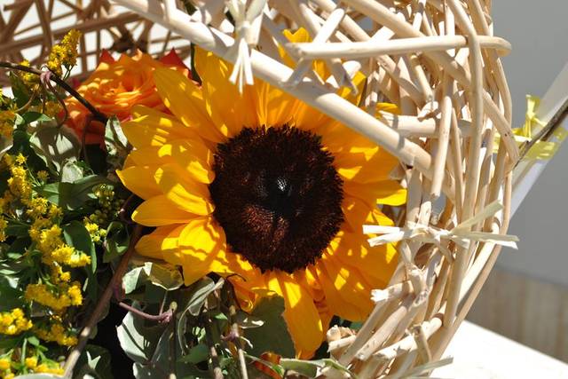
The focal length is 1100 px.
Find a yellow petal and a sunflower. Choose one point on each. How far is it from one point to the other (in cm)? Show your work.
Yellow petal: pixel (224, 95), depth ~ 51.5 cm
Sunflower: pixel (262, 195), depth ~ 53.9 cm
Offset in the image plane ~ 5.0 cm
Depth offset = 53.9 - 51.5 = 2.4 cm
Total distance = sqrt(offset in the image plane**2 + depth offset**2) = sqrt(5.0**2 + 2.4**2) = 5.5 cm
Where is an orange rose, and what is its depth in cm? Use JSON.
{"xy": [118, 90], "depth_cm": 56.8}
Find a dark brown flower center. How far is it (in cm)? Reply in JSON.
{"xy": [277, 196], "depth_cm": 54.0}
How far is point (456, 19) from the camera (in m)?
0.476
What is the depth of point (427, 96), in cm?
48.1
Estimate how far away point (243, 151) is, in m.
0.533
